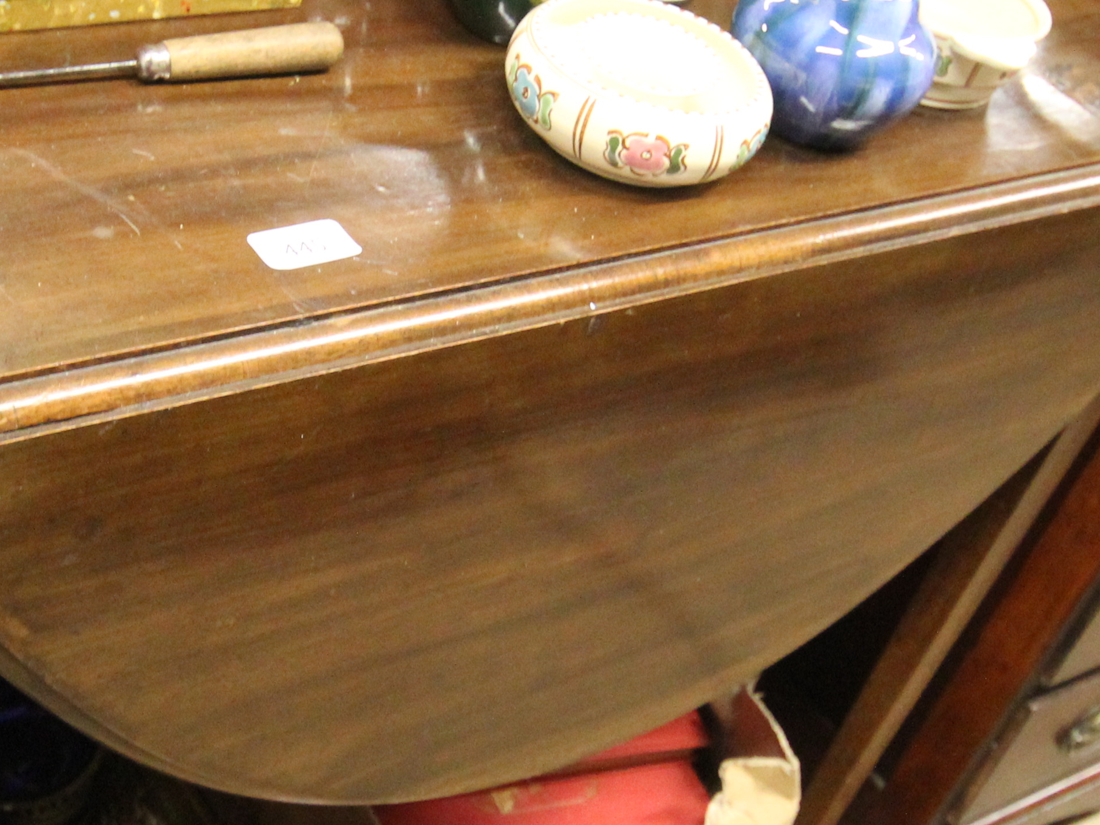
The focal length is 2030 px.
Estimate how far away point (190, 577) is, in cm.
83.8
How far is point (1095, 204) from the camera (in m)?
1.035
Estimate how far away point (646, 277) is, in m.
0.888
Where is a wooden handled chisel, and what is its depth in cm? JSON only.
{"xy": [185, 59], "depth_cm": 93.6}
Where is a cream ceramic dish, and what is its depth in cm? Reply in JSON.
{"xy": [637, 89], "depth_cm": 95.8}
